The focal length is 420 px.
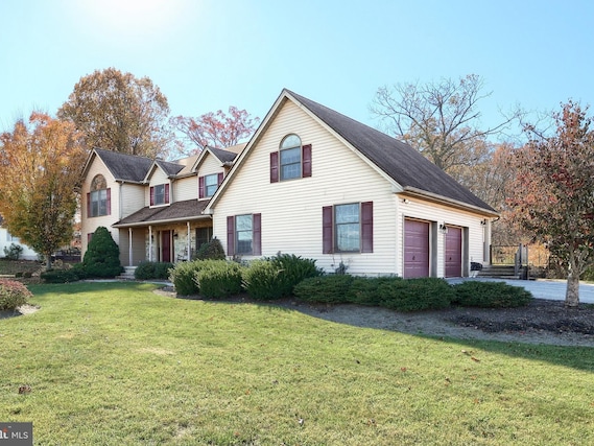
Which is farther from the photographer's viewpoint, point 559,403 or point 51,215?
point 51,215

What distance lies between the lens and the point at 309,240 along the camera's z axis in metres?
14.5

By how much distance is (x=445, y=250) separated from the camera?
1581 cm

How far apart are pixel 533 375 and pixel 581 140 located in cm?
672

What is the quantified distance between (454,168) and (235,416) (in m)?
34.1

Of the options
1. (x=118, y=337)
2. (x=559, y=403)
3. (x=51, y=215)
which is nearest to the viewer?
(x=559, y=403)

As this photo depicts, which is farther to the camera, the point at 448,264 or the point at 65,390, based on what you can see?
the point at 448,264

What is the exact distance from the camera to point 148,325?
823 cm

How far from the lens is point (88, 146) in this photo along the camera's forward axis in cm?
3330

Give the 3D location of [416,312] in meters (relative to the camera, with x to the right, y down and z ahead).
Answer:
(2.70, 2.03, 9.50)

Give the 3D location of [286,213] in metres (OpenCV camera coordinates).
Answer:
(-0.38, -0.34, 15.21)

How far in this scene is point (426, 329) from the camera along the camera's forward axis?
816 centimetres

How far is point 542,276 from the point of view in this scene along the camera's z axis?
19.8 m

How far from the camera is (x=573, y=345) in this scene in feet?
22.6

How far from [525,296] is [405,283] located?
2.77 metres

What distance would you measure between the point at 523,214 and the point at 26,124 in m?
25.2

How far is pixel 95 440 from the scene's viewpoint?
3.41 m

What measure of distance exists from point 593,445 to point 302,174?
12.1 meters

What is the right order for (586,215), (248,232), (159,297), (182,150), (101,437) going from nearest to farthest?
(101,437) < (586,215) < (159,297) < (248,232) < (182,150)

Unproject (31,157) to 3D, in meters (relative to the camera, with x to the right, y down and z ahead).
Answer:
(-13.52, -3.35, 21.26)

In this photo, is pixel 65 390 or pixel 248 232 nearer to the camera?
pixel 65 390

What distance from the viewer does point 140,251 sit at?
24.5m

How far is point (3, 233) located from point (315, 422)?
41.1 metres
